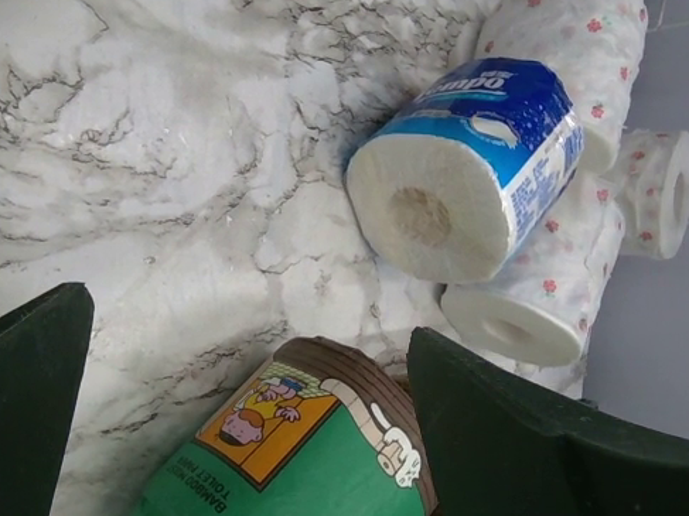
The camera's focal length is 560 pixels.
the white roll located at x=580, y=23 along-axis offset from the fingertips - 28.3 cm
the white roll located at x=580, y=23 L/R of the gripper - right
